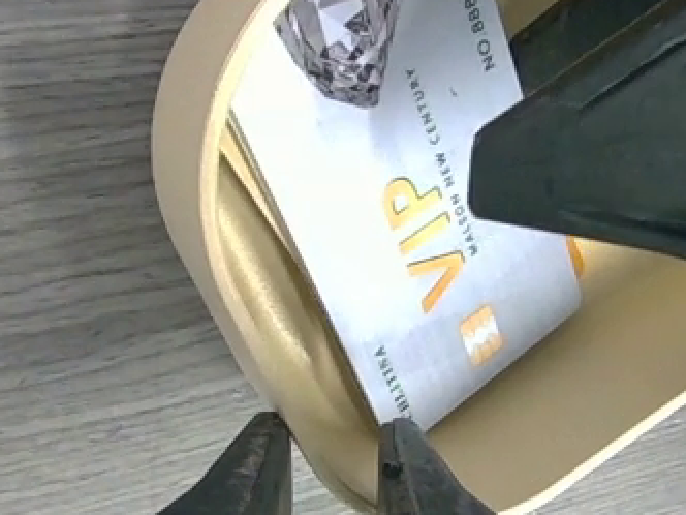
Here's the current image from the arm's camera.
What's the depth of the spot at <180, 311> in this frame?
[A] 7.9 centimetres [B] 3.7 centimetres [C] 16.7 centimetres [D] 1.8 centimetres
[C] 16.7 centimetres

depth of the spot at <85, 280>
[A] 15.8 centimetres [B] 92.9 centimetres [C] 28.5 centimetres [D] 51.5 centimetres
[A] 15.8 centimetres

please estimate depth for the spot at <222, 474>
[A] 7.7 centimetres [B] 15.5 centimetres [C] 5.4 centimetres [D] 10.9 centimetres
[D] 10.9 centimetres

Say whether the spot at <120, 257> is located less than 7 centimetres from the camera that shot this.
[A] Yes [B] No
[B] No

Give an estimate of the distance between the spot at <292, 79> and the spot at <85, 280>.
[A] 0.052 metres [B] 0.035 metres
[A] 0.052 metres

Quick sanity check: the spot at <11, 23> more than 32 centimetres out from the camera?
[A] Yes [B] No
[B] No

